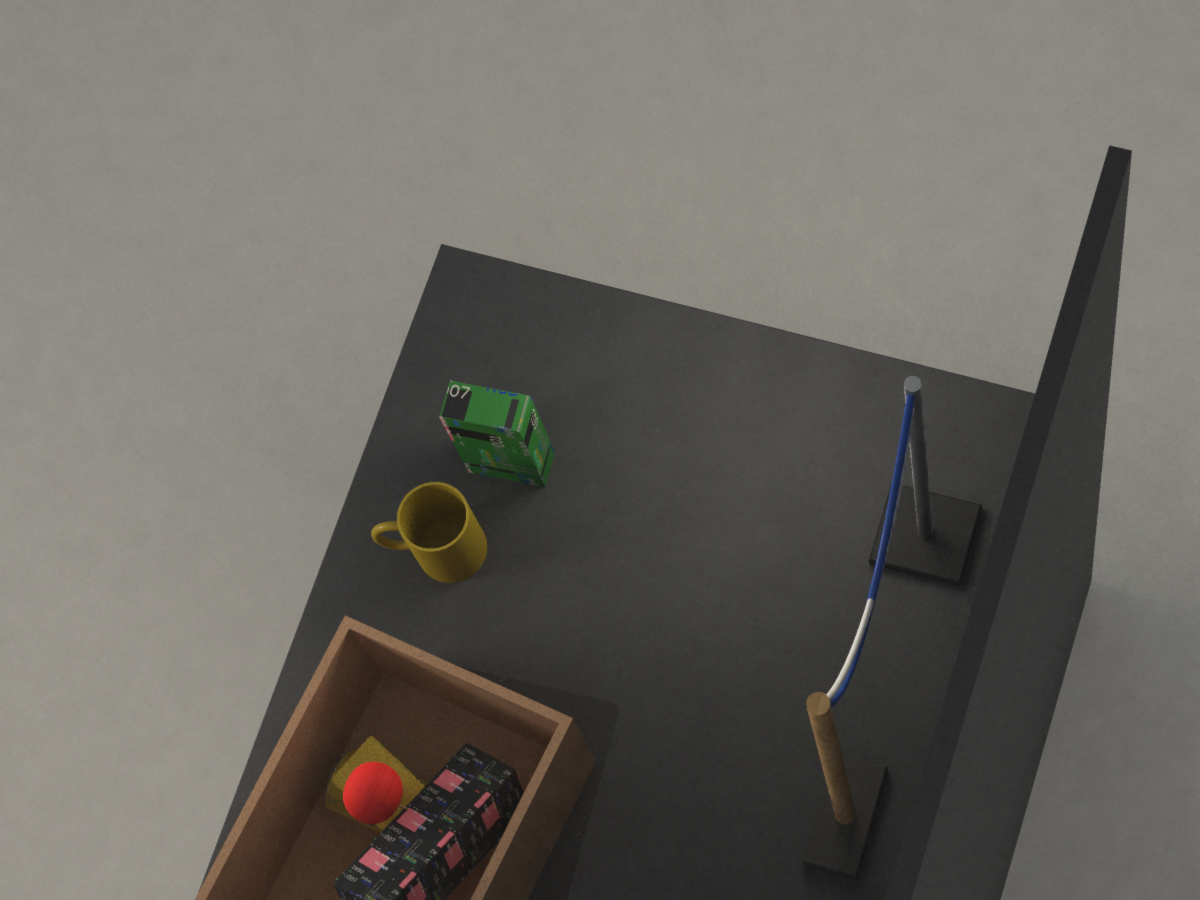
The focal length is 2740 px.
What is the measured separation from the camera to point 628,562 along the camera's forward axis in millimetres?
2931

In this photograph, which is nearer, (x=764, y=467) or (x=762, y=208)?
(x=764, y=467)

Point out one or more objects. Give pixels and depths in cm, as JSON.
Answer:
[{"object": "mug", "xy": [437, 532], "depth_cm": 296.9}]

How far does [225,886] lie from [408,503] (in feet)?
1.46

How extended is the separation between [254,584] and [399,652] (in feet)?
3.07

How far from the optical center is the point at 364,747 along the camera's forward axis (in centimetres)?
279.4

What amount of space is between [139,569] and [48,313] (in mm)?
414

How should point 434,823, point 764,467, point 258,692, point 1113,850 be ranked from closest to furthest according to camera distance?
1. point 434,823
2. point 764,467
3. point 1113,850
4. point 258,692

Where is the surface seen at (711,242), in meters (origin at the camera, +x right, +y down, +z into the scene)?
(0.152, -0.283, 3.739)

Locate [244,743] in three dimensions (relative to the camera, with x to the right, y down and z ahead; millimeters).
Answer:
(-464, 383, 3581)

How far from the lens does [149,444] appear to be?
12.302 feet

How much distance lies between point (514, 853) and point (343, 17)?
1.63m

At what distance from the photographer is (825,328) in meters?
3.67

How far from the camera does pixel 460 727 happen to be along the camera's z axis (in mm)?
2889

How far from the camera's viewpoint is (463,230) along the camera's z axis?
149.50 inches

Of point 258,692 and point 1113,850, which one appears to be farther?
point 258,692

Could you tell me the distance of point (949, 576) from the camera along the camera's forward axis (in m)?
2.86

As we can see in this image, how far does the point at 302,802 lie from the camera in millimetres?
2841
